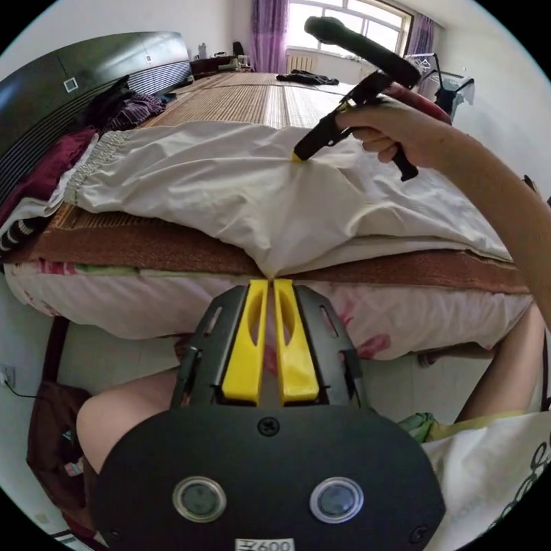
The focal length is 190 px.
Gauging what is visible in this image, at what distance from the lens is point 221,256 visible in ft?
1.02

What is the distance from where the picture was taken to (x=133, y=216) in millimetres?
336

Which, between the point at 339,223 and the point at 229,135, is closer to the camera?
the point at 339,223

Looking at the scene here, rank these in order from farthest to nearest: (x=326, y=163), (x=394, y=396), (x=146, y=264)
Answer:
(x=394, y=396) > (x=326, y=163) > (x=146, y=264)

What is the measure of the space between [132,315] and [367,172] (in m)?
0.66

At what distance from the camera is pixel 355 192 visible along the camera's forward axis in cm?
37.2

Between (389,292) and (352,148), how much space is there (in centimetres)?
42.7

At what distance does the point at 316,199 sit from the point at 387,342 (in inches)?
13.35

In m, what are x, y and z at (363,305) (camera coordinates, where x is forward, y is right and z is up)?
(0.322, 0.158, -0.052)

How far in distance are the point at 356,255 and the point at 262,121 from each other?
68.6cm

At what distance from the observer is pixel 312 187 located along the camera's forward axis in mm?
364

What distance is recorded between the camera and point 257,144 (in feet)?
1.46

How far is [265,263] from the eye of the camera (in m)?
0.27

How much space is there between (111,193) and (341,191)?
1.688 ft

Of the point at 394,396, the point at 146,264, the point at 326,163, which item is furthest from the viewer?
the point at 394,396

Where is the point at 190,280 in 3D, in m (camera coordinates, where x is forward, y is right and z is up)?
(0.304, -0.142, -0.007)

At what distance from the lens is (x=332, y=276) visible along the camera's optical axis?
1.038 ft

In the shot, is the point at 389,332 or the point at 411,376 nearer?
the point at 389,332

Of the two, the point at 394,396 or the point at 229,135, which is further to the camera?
the point at 394,396

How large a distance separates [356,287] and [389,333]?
0.15 m

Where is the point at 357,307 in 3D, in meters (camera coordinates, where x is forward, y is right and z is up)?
(0.323, 0.146, -0.056)

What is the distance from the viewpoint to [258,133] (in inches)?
18.31

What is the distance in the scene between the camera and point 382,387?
986 millimetres
